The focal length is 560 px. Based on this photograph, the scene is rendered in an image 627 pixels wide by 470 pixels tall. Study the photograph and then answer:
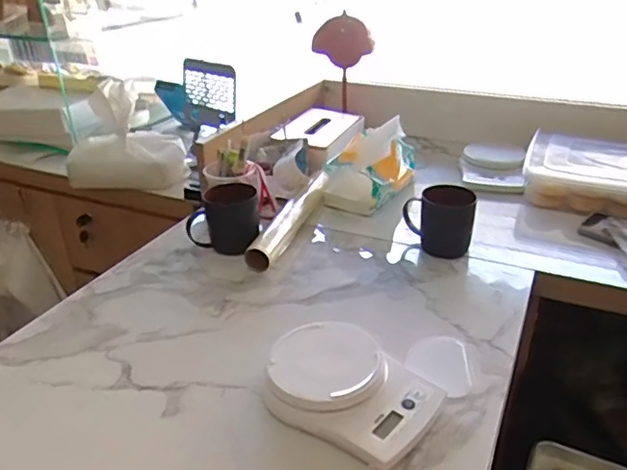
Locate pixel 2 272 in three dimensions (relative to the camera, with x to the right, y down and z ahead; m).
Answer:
(-0.709, 0.085, 1.308)

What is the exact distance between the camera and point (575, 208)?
0.934 m

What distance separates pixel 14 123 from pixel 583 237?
3.904 ft

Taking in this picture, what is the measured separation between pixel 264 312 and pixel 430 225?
0.955 ft

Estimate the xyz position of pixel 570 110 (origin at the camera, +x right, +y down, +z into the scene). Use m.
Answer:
(0.512, -0.248, 1.080)

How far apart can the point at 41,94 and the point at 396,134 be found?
95.4 cm

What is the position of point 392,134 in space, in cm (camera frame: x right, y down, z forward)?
(14.7, -18.7, 102.6)

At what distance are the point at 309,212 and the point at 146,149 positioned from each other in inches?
15.60

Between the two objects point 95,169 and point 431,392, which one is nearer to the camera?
point 431,392

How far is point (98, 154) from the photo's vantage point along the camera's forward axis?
1.071m

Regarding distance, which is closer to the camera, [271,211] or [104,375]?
[104,375]

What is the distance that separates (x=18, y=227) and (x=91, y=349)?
775mm

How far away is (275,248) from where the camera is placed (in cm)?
86.1

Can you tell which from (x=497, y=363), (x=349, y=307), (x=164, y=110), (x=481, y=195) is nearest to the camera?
(x=497, y=363)

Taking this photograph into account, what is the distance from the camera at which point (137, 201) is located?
1.131 metres

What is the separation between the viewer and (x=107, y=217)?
3.950ft

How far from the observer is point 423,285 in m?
0.792

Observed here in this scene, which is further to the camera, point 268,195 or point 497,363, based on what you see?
point 268,195

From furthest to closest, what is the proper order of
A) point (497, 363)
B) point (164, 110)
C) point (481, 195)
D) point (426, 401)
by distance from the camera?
point (164, 110), point (481, 195), point (497, 363), point (426, 401)

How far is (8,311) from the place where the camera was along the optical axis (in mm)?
1318

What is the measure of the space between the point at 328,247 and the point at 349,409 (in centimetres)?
39.5

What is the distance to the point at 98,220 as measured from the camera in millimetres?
1217

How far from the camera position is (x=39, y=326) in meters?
0.742
